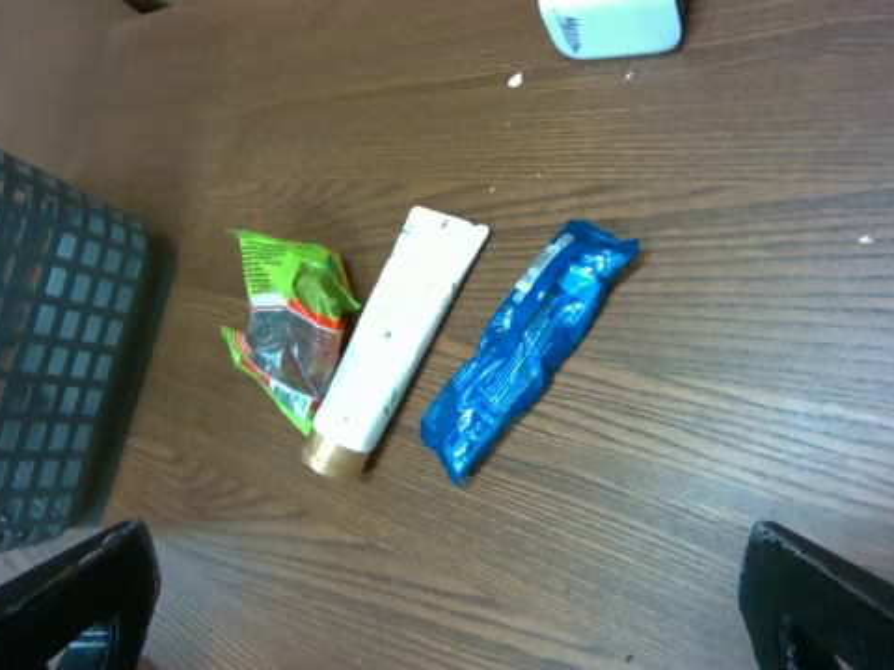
(1) Determine how far the end effector tips are from the green packet.
Solution: approx. 41.5 centimeters
(2) Is my end effector aligned on the white tube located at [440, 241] inside 4 centimeters? Return a boolean.
Solution: false
(3) Tell the distance of the fingers tips to the gold cap.
Solution: approx. 35.8 centimeters
(4) How far in front of the tool tip does the white tube sit along the gripper's axis, ignoring sideways offset?
Solution: approx. 37.3 centimeters
